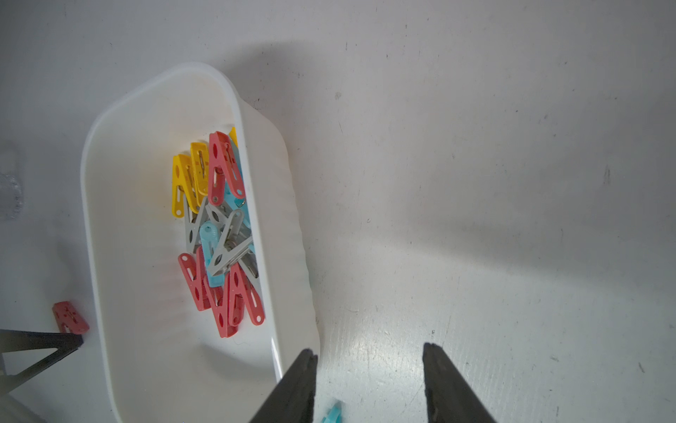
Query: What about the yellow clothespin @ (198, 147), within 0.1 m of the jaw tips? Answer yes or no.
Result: No
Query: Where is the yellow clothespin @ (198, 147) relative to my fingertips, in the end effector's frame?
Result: 0.137 m left / 0.044 m up / 0.154 m forward
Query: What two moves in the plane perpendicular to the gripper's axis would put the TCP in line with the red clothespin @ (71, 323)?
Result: 0.335 m left / 0.149 m down
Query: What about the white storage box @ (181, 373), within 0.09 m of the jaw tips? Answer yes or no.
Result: No
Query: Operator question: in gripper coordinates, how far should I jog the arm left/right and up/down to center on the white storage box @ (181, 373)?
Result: 0.147 m left / 0.119 m down
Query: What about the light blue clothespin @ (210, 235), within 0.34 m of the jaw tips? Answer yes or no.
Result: Yes
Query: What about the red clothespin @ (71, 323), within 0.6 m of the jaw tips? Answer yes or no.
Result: Yes
